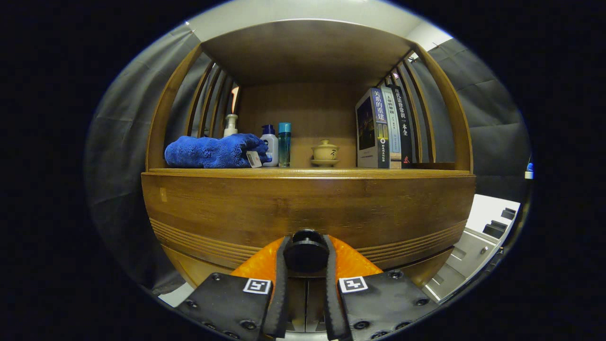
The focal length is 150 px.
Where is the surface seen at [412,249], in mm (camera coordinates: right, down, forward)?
(147, 117, 155)

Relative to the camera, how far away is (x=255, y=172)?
0.164 metres

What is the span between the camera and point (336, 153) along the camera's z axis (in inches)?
17.46

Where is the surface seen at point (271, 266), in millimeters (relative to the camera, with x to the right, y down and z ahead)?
(-25, 74, 92)

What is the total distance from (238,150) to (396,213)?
22.9 centimetres

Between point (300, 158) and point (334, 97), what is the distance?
29.6cm

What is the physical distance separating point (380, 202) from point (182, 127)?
3.966 ft

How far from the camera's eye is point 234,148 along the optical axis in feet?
0.666

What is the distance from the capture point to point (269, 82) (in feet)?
1.612

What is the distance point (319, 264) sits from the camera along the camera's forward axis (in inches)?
4.24

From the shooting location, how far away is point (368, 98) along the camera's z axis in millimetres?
356

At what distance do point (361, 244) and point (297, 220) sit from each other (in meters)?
0.082

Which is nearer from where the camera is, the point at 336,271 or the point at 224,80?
the point at 336,271

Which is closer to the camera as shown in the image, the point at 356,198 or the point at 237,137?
the point at 356,198

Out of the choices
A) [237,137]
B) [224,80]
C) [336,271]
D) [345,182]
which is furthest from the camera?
[224,80]

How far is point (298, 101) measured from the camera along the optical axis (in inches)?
20.09

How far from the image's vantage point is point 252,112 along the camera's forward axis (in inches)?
20.37
